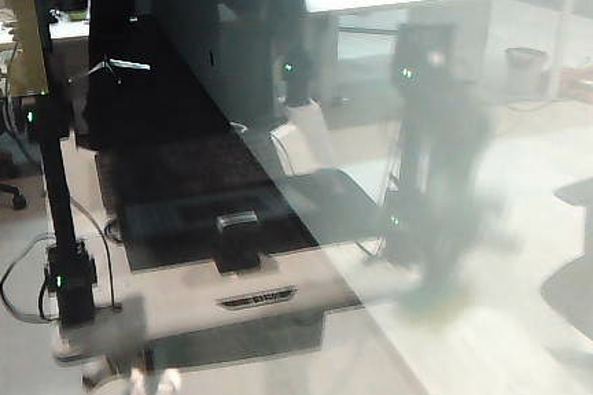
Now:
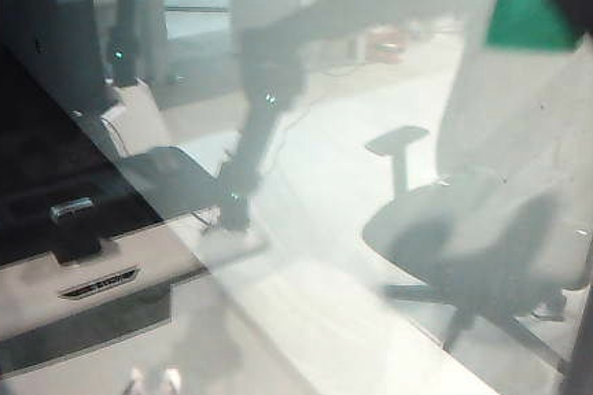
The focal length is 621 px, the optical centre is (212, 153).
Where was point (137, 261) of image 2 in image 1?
[294, 282]
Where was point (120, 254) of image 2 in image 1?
[277, 272]
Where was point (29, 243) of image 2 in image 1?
[193, 248]
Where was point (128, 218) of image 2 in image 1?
[285, 238]
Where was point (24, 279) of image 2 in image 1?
[186, 281]
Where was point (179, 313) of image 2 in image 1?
[330, 341]
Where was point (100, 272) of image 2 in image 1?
[257, 287]
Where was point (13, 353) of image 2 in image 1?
[167, 351]
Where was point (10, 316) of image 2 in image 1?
[171, 315]
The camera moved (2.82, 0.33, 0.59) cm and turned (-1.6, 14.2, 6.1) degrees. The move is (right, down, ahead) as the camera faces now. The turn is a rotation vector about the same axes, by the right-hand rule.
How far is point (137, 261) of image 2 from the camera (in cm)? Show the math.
In image 1: (294, 282)
Lens distortion: small
Without the rotation = (294, 282) rotated by (1.6, -14.2, -6.1) degrees = (152, 262)
Disparity in x = 152 - 137 = 15 px
Pixels from centre = 152 - 212 = -60 px
Depth = (focal length * move right - pixels from centre * move ahead) / disparity = (621 * 2.82 - (-60) * 0.59) / 15 = (1751.22 - (-35.4)) / 15 = 1786.62 / 15 = 119.1 cm
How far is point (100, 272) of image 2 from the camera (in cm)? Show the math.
In image 1: (257, 287)
Lens distortion: small
Without the rotation = (257, 287) rotated by (1.6, -14.2, -6.1) degrees = (116, 273)
Disparity in x = 116 - 100 = 16 px
Pixels from centre = 116 - 212 = -96 px
Depth = (focal length * move right - pixels from centre * move ahead) / disparity = (621 * 2.82 - (-96) * 0.59) / 16 = (1751.22 - (-56.64)) / 16 = 1807.86 / 16 = 113.0 cm
